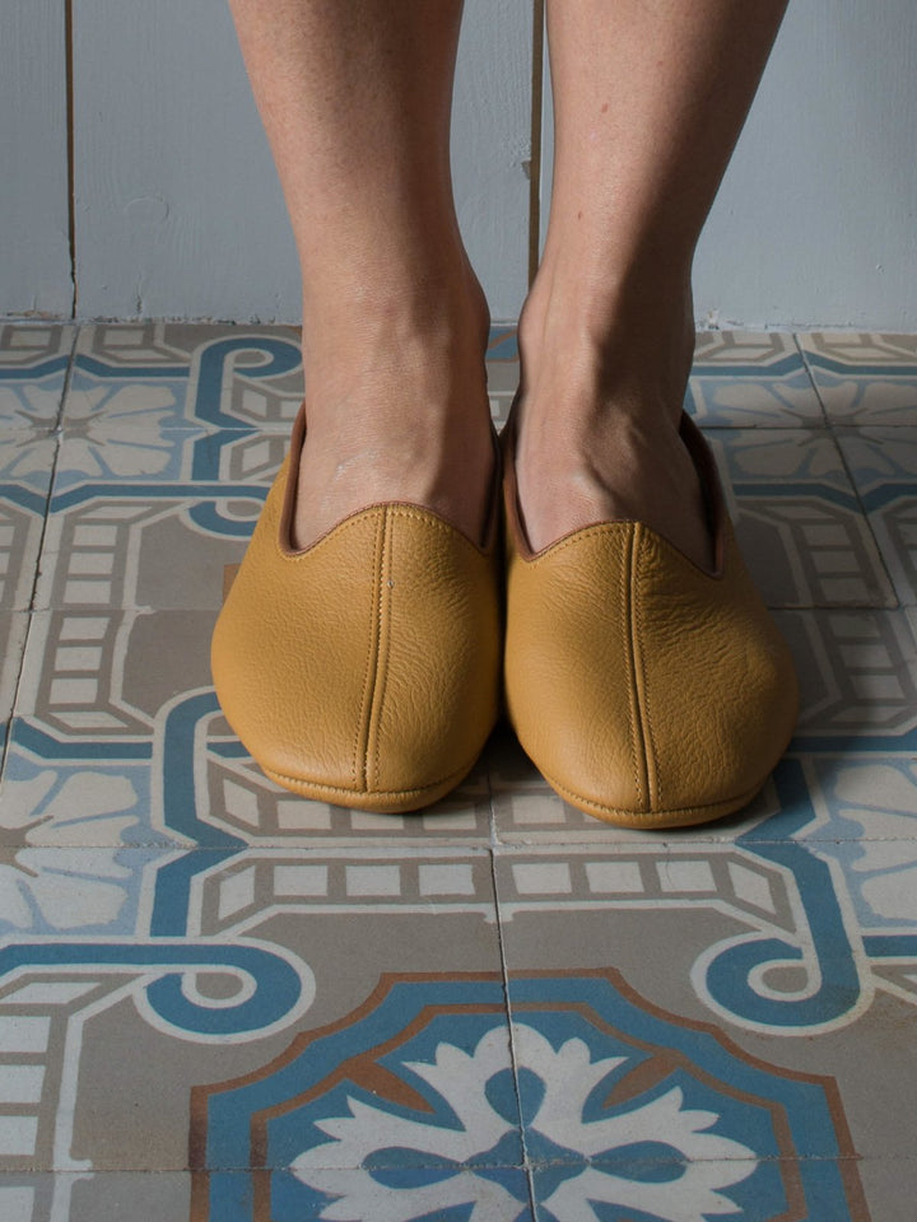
At what distance from the camera does the pair of leather slippers at [522, 625] appear?
Answer:
roughly 818 mm
What distance separates the spot at [800, 755] from the camera?
Answer:
roughly 839 mm
Give the depth of the spot at [562, 861] relative to the camera.
Answer:
roughly 791 mm
